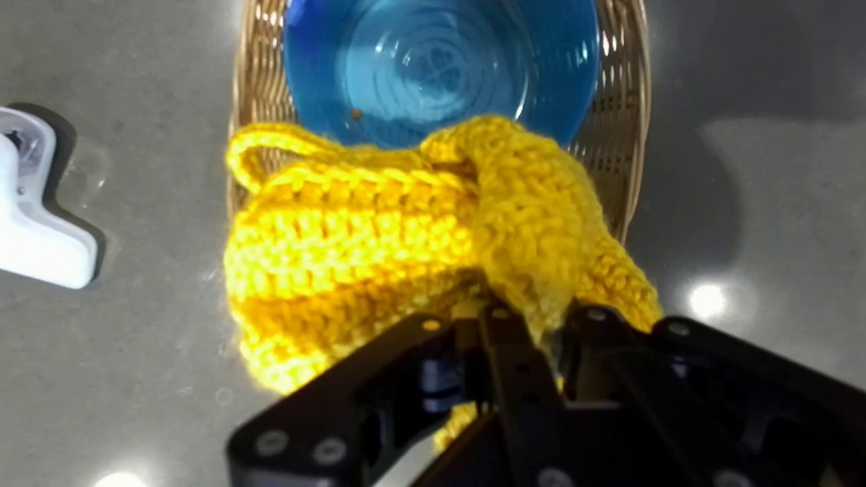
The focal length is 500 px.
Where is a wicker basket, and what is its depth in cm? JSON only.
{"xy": [626, 156], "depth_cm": 24.6}
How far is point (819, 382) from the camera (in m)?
0.102
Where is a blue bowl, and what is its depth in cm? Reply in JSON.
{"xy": [433, 67], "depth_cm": 23.4}
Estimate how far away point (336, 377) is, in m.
0.100
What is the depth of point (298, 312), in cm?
14.9
